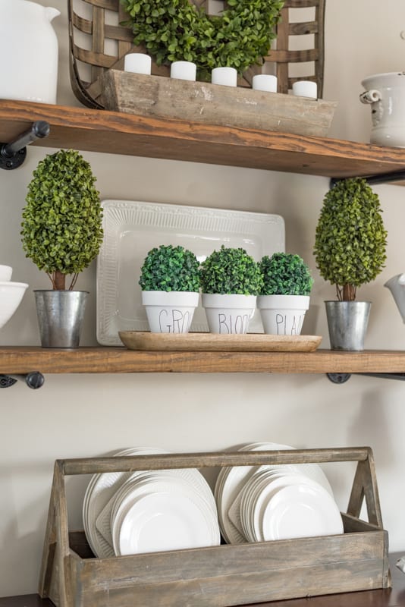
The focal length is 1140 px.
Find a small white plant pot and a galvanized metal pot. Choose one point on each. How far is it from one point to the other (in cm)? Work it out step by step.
Small white plant pot: pixel (170, 310), depth ≈ 216.0 cm
Galvanized metal pot: pixel (60, 316), depth ≈ 212.0 cm
Offset across the image ≈ 20.4 cm
Depth offset = 216.0 − 212.0 = 4.0 cm
Total distance = √(offset across the image² + depth offset²) = √(20.4² + 4.0²) = 20.8 cm
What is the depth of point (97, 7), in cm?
229.2
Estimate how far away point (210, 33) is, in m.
2.33
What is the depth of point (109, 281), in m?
2.30
